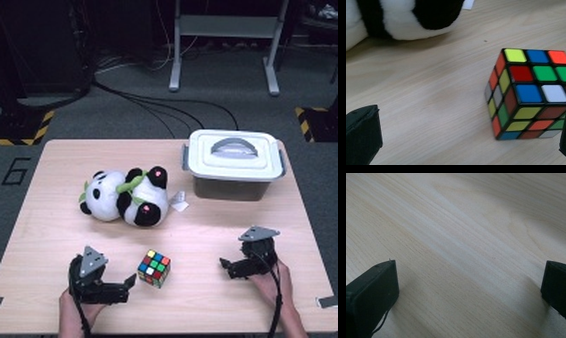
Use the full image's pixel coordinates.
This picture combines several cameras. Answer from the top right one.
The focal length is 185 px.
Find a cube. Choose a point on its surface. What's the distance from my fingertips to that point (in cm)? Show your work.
Where the fingertips would meet: at (469, 114), depth ≈ 11.4 cm
Cube: at (535, 93), depth ≈ 12.7 cm
Forward = object depth - fingertip depth = 12.7 - 11.4 = 1.3 cm
Right of the fingertips ≈ 4.7 cm
Down from the fingertips ≈ -1.4 cm
Distance = sqrt(forward^2 + right^2 + down^2) = sqrt(1.3^2 + 4.7^2 + (-1.4)^2) = 5.1 cm
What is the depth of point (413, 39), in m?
0.21
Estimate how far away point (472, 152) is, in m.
0.16
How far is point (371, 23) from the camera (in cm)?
17.9
